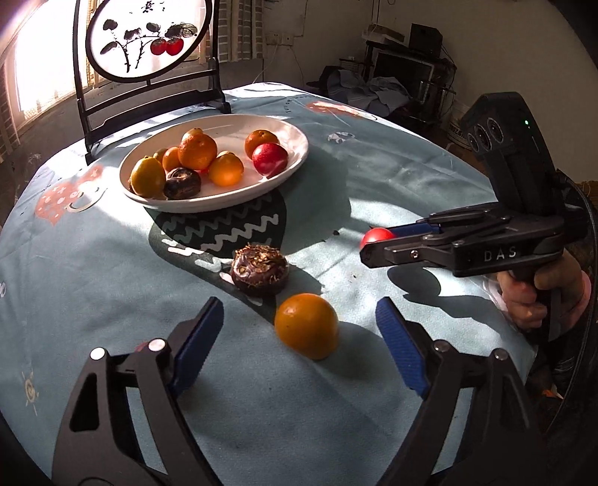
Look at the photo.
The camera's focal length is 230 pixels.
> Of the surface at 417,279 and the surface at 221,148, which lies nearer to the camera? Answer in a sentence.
Looking at the surface at 417,279 and the surface at 221,148, the camera sits closer to the surface at 417,279.
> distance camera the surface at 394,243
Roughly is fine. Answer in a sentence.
Looking through the camera, the surface at 394,243 is about 14 centimeters away.
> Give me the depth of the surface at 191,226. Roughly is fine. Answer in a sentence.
The z-distance from the camera to the surface at 191,226 is 21 centimeters.
